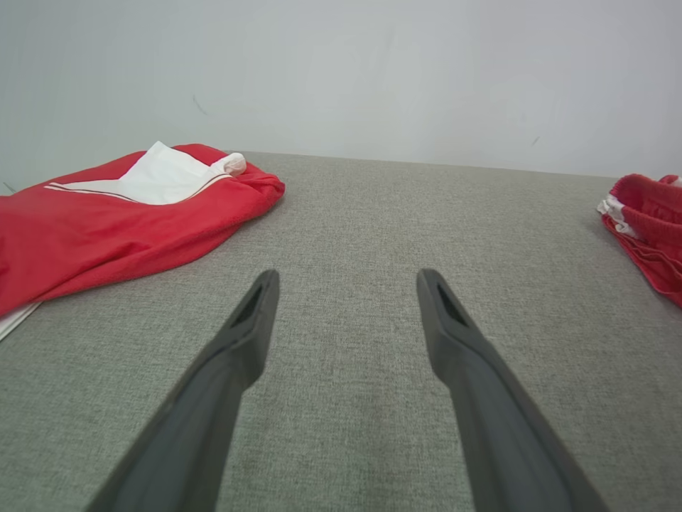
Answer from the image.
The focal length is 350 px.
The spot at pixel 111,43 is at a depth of 52 centimetres.
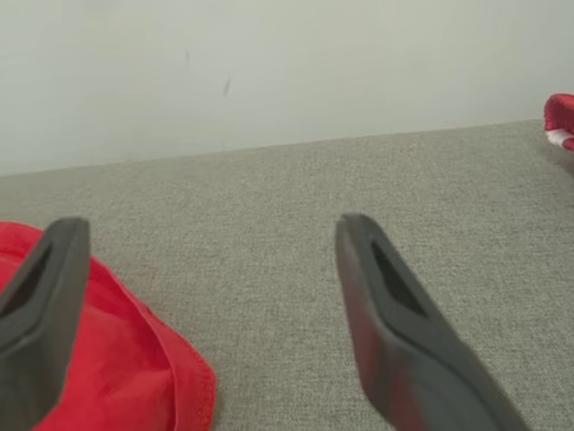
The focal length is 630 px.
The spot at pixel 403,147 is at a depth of 41 centimetres.
